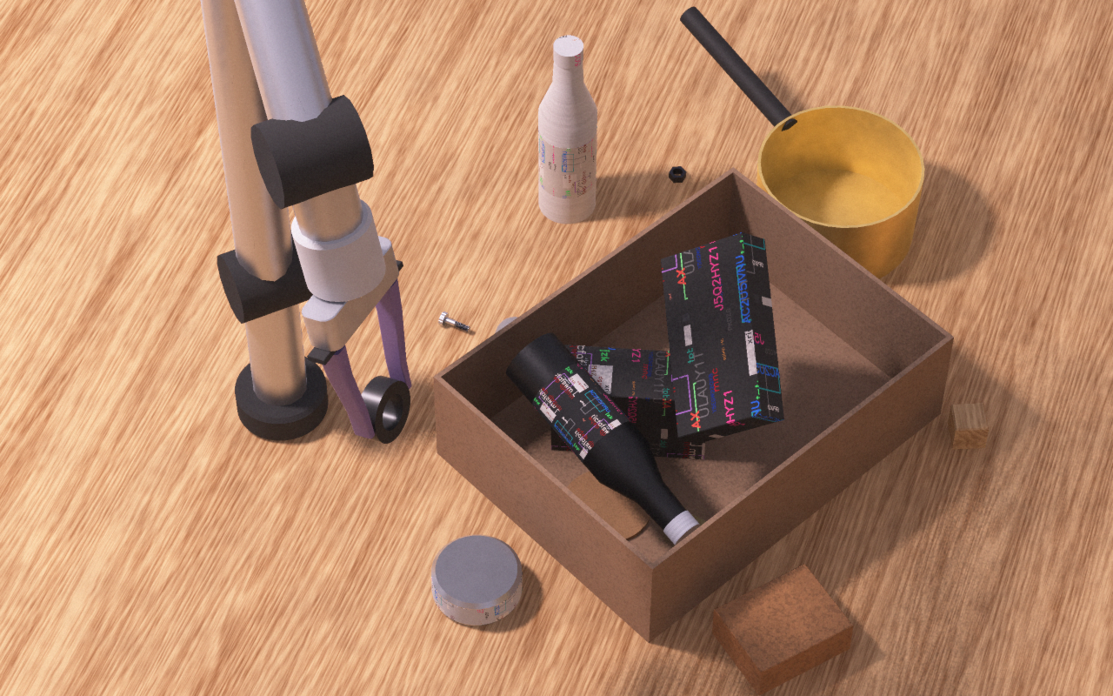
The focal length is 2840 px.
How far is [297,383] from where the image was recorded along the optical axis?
2756mm

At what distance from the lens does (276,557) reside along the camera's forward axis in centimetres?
269.8

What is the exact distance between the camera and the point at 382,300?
2.345m

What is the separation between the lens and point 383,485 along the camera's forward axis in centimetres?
275.3

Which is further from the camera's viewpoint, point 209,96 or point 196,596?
point 209,96

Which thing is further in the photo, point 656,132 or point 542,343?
point 656,132

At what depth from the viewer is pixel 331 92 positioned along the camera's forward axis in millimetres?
3087

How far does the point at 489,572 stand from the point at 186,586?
28.9 centimetres

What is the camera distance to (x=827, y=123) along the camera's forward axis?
296.0 centimetres

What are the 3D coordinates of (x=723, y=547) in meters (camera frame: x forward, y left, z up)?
(2.627, -0.154, -0.185)

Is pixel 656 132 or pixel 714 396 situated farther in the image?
pixel 656 132

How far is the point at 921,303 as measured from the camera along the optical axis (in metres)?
2.900

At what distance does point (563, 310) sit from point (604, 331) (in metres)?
0.098

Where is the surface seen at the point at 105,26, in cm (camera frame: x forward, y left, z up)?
(315.1, 50.1, 35.7)

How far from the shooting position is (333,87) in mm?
3092

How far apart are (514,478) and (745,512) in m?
0.222

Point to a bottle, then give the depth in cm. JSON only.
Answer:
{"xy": [596, 431], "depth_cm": 262.8}

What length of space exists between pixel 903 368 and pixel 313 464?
1.934 ft
